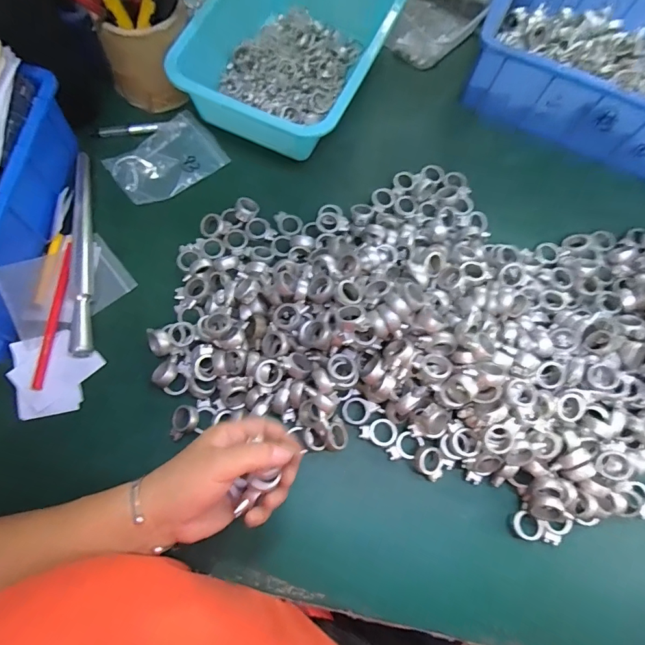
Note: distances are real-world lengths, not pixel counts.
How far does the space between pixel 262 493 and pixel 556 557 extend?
0.916 feet

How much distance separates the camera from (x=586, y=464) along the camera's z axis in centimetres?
37.1

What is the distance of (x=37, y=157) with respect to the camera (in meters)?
0.385

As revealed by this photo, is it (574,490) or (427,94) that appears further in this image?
(427,94)

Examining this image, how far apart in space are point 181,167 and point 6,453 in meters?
0.357

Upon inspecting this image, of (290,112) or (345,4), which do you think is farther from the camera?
(345,4)

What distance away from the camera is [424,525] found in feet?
1.193

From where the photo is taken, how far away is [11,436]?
1.214 ft

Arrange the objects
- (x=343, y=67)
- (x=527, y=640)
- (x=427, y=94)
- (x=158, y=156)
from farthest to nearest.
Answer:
(x=427, y=94)
(x=343, y=67)
(x=158, y=156)
(x=527, y=640)

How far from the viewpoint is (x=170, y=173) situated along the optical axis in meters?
0.453

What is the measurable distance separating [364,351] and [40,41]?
42.1 cm

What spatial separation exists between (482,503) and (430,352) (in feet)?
0.506

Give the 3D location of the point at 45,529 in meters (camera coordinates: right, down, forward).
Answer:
(-0.199, 0.149, 0.260)

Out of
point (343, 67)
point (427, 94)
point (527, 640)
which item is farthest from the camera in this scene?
point (427, 94)

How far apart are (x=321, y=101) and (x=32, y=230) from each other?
35.4 cm

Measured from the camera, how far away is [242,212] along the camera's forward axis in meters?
0.445

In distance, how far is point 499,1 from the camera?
49.3 cm

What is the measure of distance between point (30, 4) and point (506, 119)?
51.9 centimetres

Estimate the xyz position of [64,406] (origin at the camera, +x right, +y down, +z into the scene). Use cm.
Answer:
(-25.4, 8.3, 36.9)

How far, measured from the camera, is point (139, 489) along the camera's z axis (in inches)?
10.68

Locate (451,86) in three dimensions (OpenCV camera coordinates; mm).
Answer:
(168, -313, 588)

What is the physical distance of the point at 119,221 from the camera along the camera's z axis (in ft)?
1.458

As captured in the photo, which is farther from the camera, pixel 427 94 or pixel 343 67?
pixel 427 94
